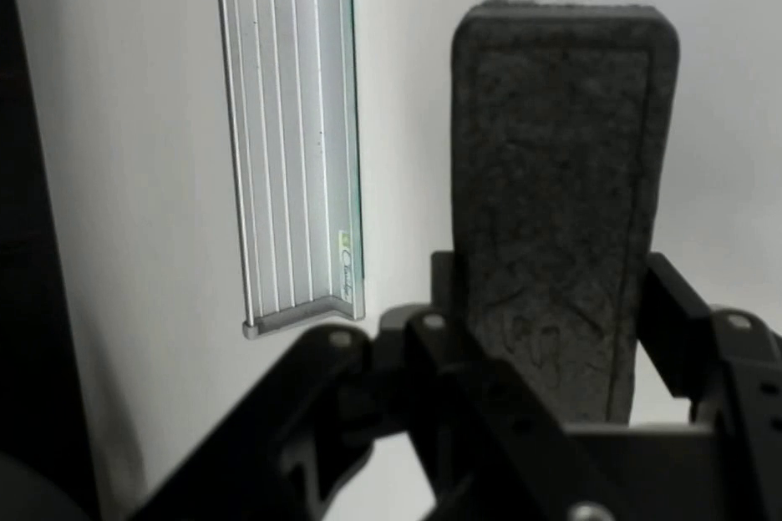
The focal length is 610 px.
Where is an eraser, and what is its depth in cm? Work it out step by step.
Location: (562, 154)
Opposite edges: (452, 208), (653, 217)
Span in the image = √((653 - 452)² + (217 - 208)²) = 201 px
Actual span ≈ 4.7 cm
Depth = focal length · actual span / span in the image = 610 · 4.7 / 201 = 14.3 cm
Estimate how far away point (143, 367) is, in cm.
86.1
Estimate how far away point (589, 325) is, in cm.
15.4
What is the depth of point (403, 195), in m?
0.366
